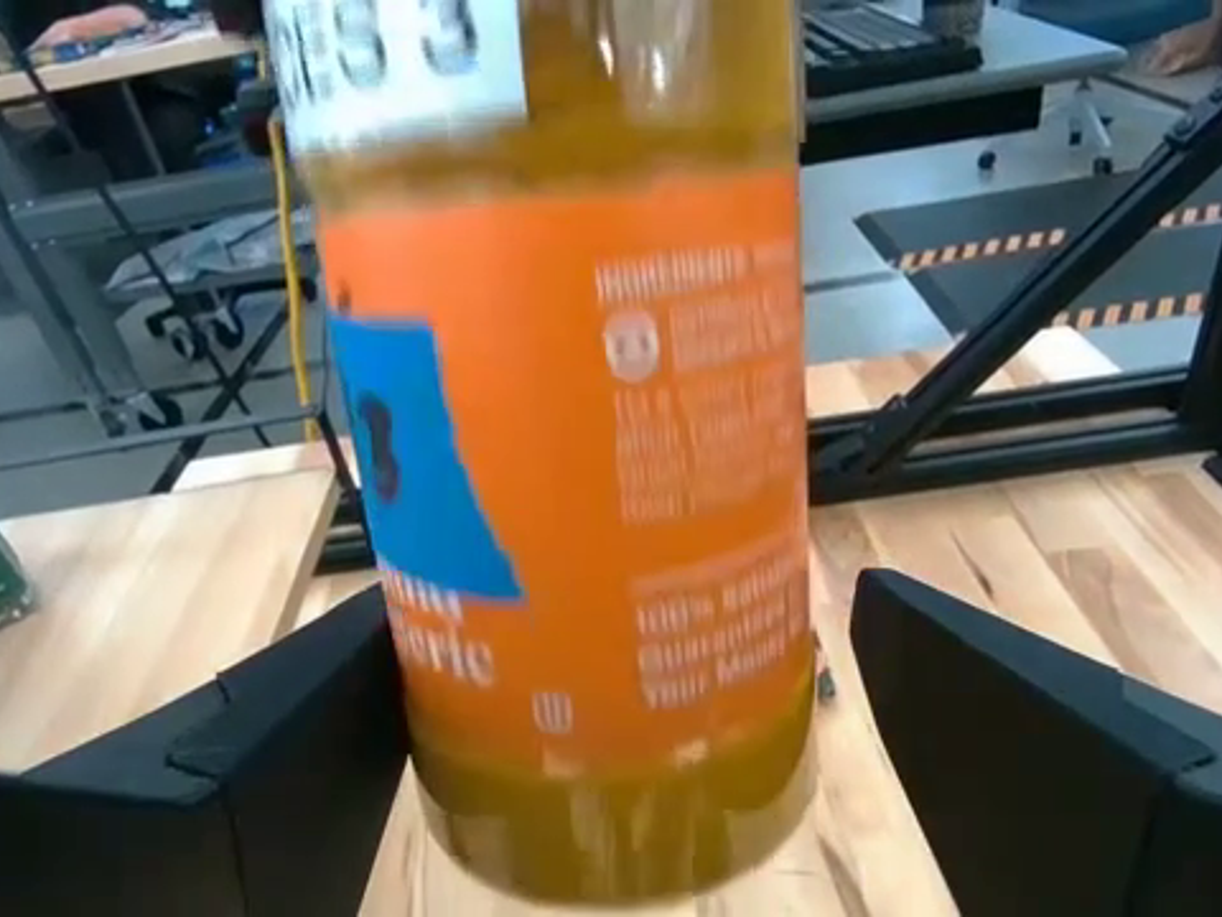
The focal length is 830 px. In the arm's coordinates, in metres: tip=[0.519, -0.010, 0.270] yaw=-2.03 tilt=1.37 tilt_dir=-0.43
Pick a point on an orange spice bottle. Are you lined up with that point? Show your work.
Orange spice bottle: at (596, 436)
Where the gripper would land if lowered vertically: below the image
Offset right in the image ~ -0.001 m
Offset up in the image ~ -0.024 m (measured in the arm's xy plane; from this camera angle, the point appears above the landing spot)
Image right, in the arm's axes = (cos(yaw), sin(yaw)) = (cos(-2.03), sin(-2.03)) = (-0.443, -0.896)
Image up, in the arm's axes = (-sin(yaw), cos(yaw)) = (0.896, -0.443)
Move = offset right * image right + offset up * image up = -0.001 * (-0.443, -0.896) + (-0.024) * (0.896, -0.443) = (-0.021, 0.012) m
New position = tip + move = (0.519, -0.010) + (-0.021, 0.012) = (0.498, 0.002) m
Length of the move = sqrt((-0.021)**2 + 0.012**2) = 0.024 m
Lined up (within 0.02 m)? 0.024 >= 0.02, so no
